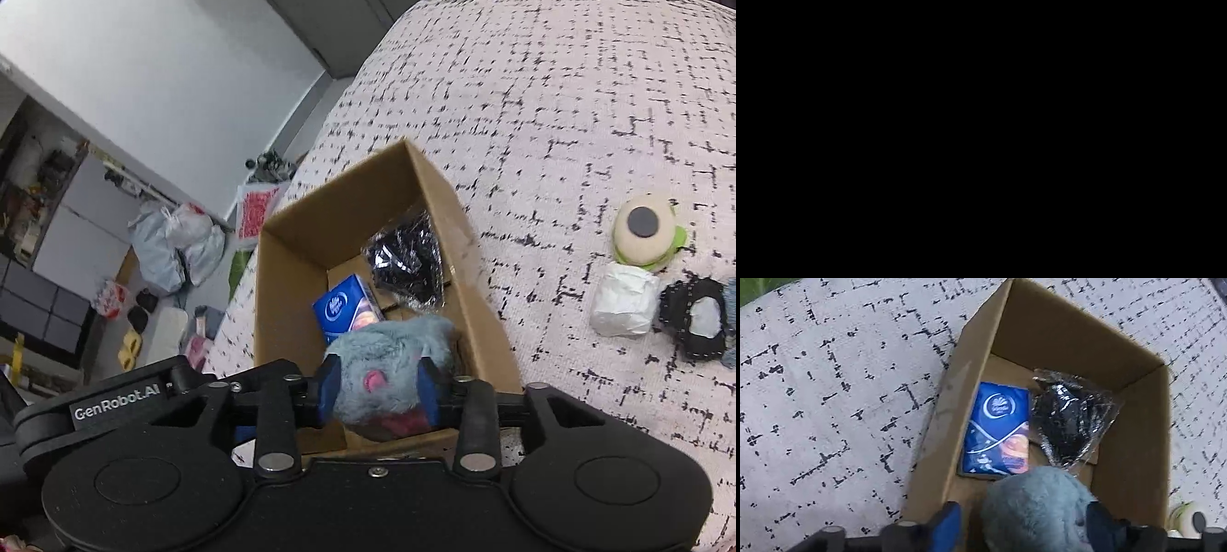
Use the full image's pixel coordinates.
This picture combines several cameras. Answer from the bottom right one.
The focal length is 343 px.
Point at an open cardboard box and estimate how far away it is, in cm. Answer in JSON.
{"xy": [1134, 443], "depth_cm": 27.7}
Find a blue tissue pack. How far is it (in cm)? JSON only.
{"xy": [998, 436], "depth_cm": 25.2}
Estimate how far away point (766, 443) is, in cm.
19.1
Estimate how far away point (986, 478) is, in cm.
25.2
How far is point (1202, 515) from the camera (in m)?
0.330
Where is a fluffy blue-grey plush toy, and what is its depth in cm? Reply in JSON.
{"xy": [1037, 521], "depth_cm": 18.6}
